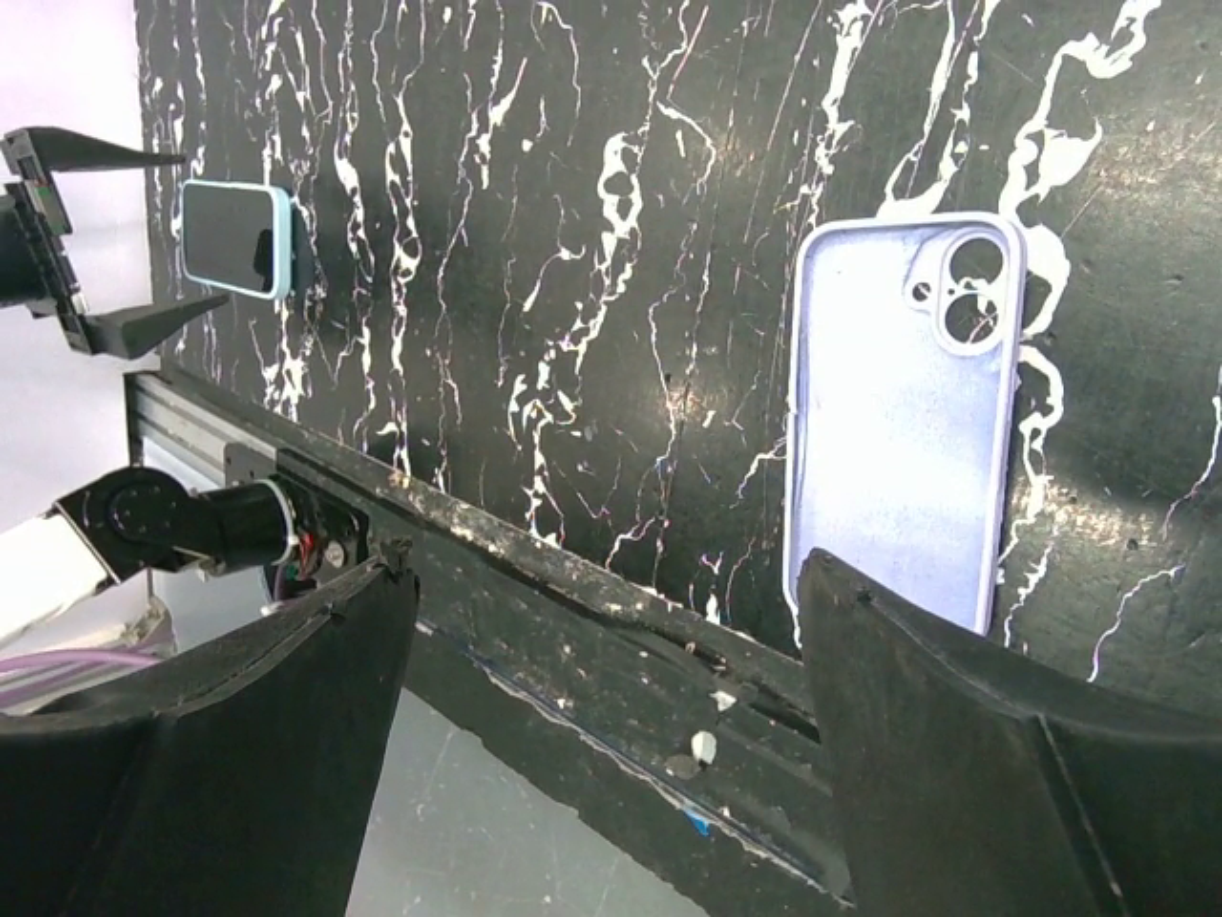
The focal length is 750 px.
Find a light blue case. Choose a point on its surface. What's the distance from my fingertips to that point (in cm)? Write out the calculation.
Where the fingertips would meet: at (604, 565), depth ≈ 14.9 cm
Light blue case: at (902, 405), depth ≈ 26.6 cm
Ahead = object depth − fingertip depth = 26.6 − 14.9 = 11.7 cm
Right of the fingertips ≈ 10.5 cm
Down from the fingertips ≈ -4.1 cm
Straight-line distance = √(ahead² + right² + down²) = √(11.7² + 10.5² + (-4.1)²) = 16.2 cm
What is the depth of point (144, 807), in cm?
6.2
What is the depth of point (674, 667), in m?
0.361
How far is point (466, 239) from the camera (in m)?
0.399
